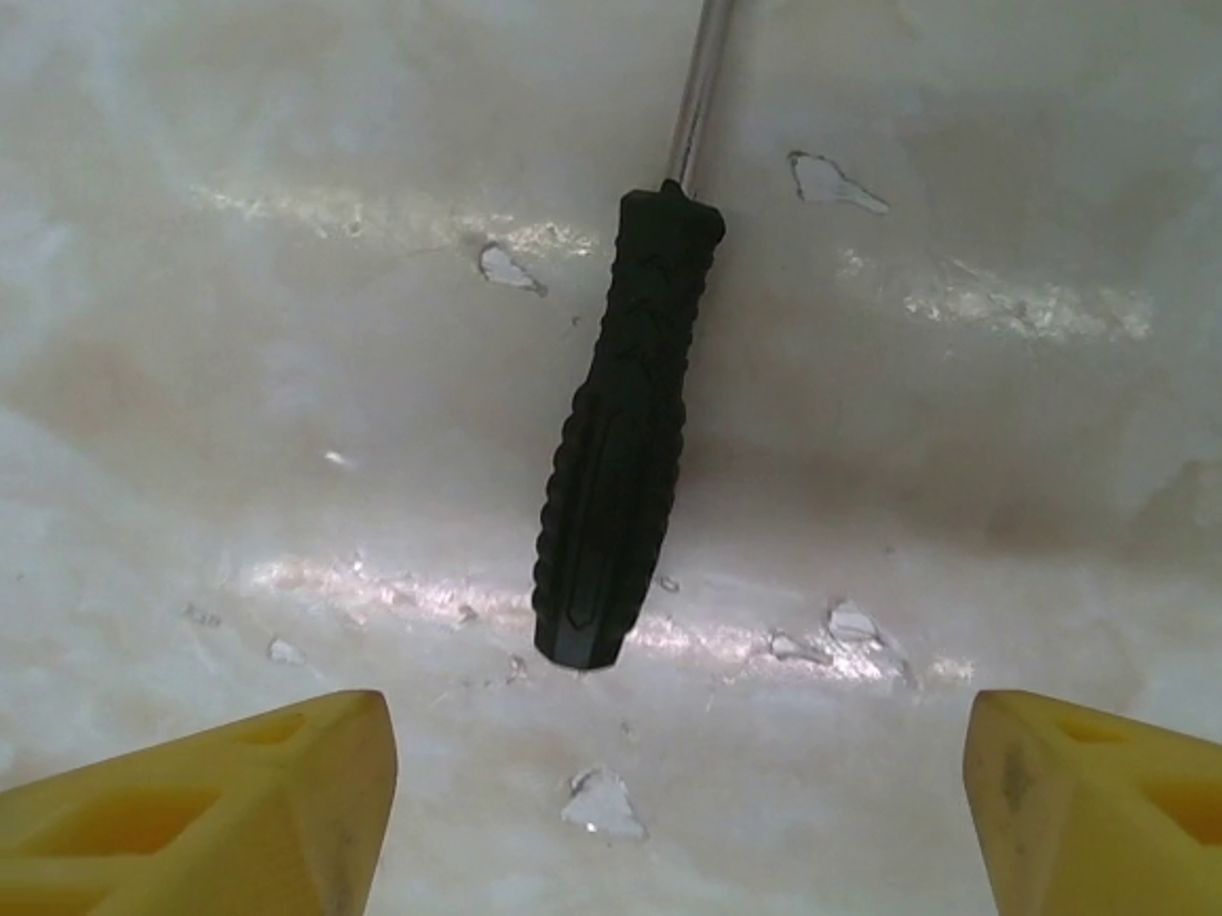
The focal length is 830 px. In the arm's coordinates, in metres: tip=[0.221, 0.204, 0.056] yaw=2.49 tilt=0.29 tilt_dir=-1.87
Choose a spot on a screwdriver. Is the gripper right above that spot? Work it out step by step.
Screwdriver: at (623, 431)
Spot straight below the gripper: (707, 575)
Offset right in the picture ≈ -0.012 m
Offset up in the picture ≈ 0.027 m
Picture right, in the arm's axes = (cos(yaw), sin(yaw)) = (cos(2.49), sin(2.49)) = (-0.795, 0.606)
Picture up, in the arm's axes = (-sin(yaw), cos(yaw)) = (-0.606, -0.795)
Move = offset right · picture right + offset up · picture up = -0.012 · (-0.795, 0.606) + 0.027 · (-0.606, -0.795) = (-0.007, -0.029) m
Target = tip + move = (0.221, 0.204) + (-0.007, -0.029) = (0.214, 0.175) m
Length of the move = √((-0.007)² + (-0.029)²) = 0.030 m
Lined up (within 0.02 m)? 0.030 ≥ 0.02, so no
